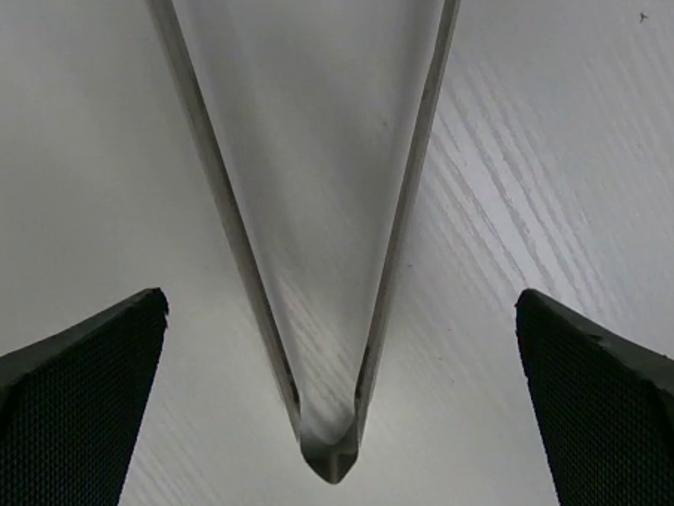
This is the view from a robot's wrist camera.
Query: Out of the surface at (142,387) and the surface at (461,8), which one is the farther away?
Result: The surface at (461,8)
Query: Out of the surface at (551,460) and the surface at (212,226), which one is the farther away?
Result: The surface at (212,226)
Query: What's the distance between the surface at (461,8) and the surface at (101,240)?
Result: Approximately 15.3 cm
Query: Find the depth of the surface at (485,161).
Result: Approximately 20.8 cm
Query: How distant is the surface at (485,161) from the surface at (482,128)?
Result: Approximately 1.2 cm
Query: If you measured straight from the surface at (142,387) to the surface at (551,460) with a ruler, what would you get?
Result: Approximately 9.3 cm
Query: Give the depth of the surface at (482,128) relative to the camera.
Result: Approximately 20.5 cm
